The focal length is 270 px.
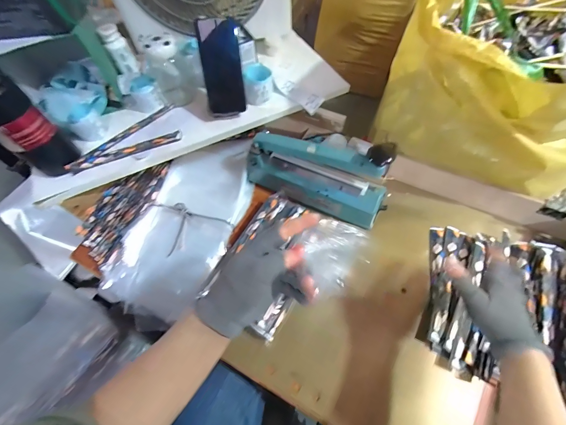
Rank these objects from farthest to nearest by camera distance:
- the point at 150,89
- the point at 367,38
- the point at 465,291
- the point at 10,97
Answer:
1. the point at 367,38
2. the point at 150,89
3. the point at 10,97
4. the point at 465,291

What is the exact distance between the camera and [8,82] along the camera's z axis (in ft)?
1.347

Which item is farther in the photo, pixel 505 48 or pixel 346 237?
pixel 505 48

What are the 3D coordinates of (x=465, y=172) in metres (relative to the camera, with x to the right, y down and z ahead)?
(0.353, -0.078, 0.519)

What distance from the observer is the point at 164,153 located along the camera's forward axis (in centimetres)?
54.2

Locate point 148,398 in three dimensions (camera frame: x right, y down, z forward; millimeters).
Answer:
(-140, 193, 277)

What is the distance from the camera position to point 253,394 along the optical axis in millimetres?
488

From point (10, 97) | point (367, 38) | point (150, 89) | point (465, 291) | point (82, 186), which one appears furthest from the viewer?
point (367, 38)

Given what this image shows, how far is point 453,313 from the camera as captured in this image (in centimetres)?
45.5

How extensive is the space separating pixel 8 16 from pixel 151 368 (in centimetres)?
61.9

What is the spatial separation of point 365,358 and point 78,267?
2.627 ft

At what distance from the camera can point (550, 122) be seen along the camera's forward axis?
39.3 cm

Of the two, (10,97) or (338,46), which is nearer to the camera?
(10,97)

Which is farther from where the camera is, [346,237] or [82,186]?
[82,186]

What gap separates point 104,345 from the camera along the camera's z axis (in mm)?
524

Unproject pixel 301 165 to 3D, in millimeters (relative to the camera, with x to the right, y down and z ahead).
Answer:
(39, -98, 554)

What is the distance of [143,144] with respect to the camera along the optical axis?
536mm

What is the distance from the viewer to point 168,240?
1.790ft

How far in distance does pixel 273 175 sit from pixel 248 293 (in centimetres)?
36.7

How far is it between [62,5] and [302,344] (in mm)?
741

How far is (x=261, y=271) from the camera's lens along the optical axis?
0.282m

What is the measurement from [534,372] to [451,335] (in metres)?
0.175

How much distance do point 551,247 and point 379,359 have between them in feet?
1.196
